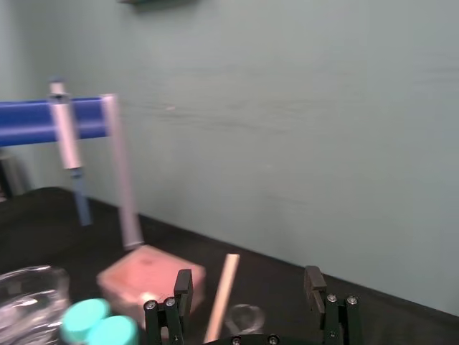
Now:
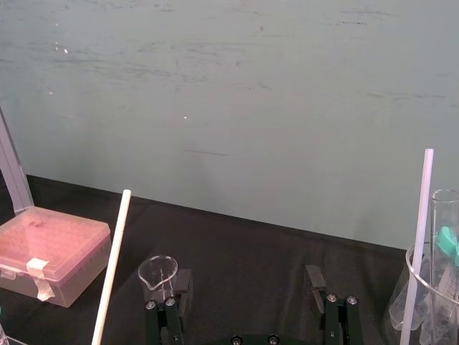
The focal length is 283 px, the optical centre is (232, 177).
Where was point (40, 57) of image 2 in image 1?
[151, 113]
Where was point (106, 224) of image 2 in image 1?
[203, 268]
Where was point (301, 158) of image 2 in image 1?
[387, 212]
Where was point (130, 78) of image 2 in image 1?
[221, 130]
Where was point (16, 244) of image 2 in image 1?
[132, 277]
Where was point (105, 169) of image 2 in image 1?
[192, 207]
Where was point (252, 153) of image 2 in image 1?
[333, 203]
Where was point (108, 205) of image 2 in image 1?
[199, 247]
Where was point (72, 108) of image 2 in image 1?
[170, 154]
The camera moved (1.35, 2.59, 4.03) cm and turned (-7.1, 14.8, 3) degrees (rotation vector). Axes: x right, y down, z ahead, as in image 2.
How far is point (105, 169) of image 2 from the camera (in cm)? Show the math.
In image 1: (192, 207)
Lens distortion: small
With the camera's turn undone = (192, 207) rotated by (7.1, -14.8, -3) degrees = (114, 177)
Shift in x = 114 − 105 = 9 px, too small to triangulate
Depth by eye ≈ 85.8 cm
